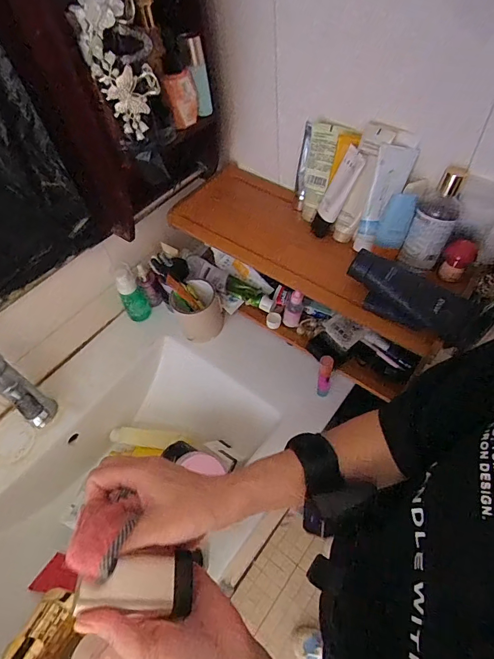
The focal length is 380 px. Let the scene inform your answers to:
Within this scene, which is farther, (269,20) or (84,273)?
(84,273)

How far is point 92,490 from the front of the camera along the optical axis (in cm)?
32.7

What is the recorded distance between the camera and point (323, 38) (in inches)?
20.32

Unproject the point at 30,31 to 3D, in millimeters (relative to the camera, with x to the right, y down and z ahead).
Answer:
(-236, -325, 416)

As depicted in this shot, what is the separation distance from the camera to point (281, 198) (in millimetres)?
697

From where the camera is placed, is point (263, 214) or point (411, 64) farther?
point (263, 214)

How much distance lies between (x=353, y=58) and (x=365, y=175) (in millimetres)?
161

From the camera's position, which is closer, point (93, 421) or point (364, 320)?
point (364, 320)

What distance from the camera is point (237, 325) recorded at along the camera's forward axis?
73.5 cm

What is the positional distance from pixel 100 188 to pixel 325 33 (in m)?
0.378

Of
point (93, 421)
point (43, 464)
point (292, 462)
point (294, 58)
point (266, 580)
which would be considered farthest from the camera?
point (266, 580)

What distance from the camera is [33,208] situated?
52.7 cm

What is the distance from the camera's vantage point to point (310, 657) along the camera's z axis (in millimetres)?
989

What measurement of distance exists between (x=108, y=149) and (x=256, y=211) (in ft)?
0.866

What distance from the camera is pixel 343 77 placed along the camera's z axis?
567mm

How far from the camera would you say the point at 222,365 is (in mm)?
709

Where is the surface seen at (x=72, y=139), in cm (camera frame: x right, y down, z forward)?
(-23.8, -25.9, 52.0)

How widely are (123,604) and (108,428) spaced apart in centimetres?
47.3

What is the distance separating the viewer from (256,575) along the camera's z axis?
112.4cm

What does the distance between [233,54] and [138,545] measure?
66.2 cm

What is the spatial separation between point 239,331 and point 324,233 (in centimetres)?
24.2

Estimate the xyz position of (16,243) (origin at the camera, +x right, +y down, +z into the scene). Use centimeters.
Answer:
(-32.3, -12.1, 53.6)

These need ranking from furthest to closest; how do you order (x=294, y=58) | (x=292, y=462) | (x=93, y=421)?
(x=93, y=421), (x=294, y=58), (x=292, y=462)
